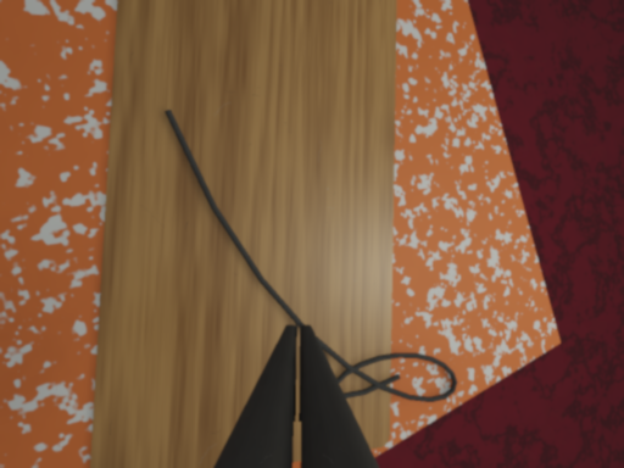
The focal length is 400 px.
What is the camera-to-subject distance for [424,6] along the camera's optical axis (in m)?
0.349

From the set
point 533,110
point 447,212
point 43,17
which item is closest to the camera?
point 43,17

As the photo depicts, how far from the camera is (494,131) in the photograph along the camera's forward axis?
37.2 centimetres

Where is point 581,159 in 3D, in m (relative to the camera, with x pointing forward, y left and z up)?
(1.506, -1.007, 0.279)

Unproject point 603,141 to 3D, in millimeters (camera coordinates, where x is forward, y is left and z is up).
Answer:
(1557, -1125, 355)

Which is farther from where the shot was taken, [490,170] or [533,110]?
[533,110]

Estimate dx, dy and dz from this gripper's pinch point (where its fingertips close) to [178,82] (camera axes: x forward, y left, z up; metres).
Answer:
(0.117, 0.084, 0.141)

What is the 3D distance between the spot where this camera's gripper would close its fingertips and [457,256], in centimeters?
23.8

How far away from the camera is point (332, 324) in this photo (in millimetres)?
302

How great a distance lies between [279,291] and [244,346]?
0.044 m

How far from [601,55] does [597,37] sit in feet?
0.235

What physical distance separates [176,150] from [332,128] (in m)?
0.116

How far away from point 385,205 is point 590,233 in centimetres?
153.5

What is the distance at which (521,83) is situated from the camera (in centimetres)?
140.7

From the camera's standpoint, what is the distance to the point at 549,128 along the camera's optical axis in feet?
4.754

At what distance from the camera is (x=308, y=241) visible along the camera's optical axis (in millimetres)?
298

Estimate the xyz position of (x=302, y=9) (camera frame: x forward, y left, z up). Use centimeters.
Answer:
(30.5, 0.7, 16.9)

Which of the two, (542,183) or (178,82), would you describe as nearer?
(178,82)

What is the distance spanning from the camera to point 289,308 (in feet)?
0.939

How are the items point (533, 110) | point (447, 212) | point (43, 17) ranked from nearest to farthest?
point (43, 17)
point (447, 212)
point (533, 110)

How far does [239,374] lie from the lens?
275 mm

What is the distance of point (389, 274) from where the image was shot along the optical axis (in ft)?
1.057

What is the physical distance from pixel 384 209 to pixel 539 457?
4.843ft

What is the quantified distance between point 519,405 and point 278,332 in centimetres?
136.6

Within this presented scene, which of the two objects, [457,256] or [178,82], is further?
[457,256]

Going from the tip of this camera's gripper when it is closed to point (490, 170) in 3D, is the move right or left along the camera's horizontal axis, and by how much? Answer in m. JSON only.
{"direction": "right", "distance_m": 0.168}
